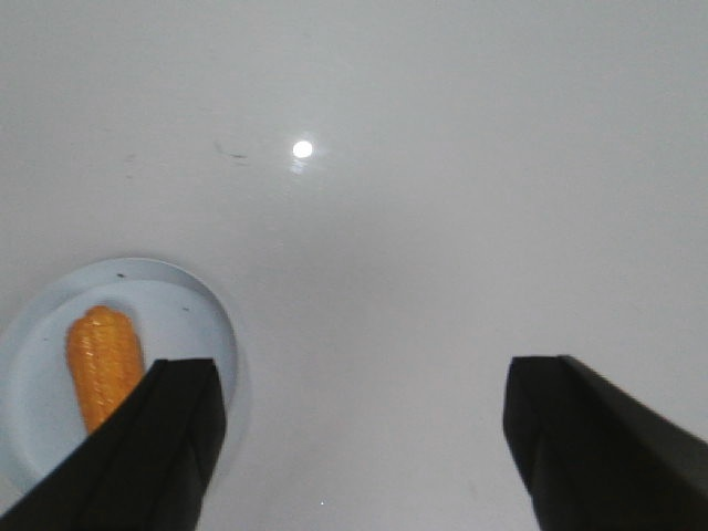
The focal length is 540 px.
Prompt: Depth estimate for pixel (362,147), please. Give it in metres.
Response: I'd estimate 0.471 metres.

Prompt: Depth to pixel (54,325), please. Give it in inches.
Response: 16.8 inches.

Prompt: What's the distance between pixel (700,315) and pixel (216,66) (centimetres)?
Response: Just about 45.4 centimetres.

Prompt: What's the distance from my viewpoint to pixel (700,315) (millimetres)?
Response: Roughly 422 millimetres.

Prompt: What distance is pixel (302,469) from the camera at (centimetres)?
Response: 39.3 centimetres, roughly.

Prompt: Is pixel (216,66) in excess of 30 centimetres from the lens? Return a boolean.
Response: True

